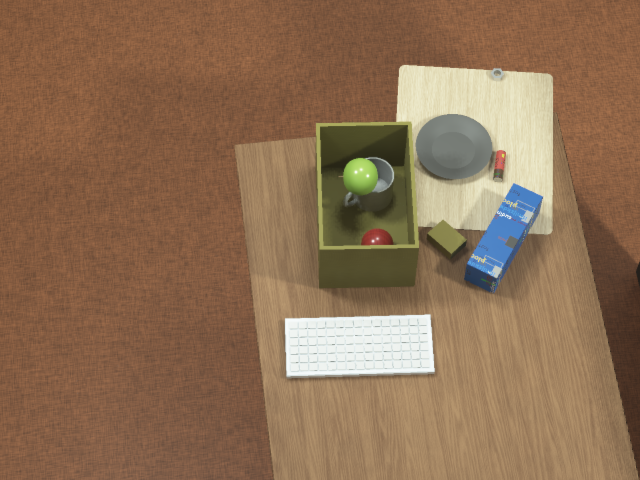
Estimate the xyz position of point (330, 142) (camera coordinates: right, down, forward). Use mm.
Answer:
(22, -206, 3636)

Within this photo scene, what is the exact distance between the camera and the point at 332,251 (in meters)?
3.447

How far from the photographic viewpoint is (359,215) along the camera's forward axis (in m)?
3.669

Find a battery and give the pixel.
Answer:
(499, 166)

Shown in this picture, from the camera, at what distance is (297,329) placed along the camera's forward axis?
11.579 ft

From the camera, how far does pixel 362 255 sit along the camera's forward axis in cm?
346.5

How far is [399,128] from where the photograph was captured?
3594mm

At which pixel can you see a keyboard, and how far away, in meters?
[359,346], 3.509 meters

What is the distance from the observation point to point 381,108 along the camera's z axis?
482.8cm

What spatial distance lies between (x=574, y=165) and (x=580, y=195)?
0.096 metres

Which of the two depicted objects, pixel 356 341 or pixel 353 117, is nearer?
pixel 356 341

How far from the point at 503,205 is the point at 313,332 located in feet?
1.587

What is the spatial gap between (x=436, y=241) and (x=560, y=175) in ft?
1.086

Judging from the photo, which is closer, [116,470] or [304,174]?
[304,174]

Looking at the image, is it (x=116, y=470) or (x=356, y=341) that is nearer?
(x=356, y=341)

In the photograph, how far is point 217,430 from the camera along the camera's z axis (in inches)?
171.61

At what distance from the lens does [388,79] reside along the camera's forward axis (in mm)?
4875

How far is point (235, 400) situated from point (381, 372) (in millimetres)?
986

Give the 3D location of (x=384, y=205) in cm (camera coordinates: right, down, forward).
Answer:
(13.8, -7.4, 366.7)
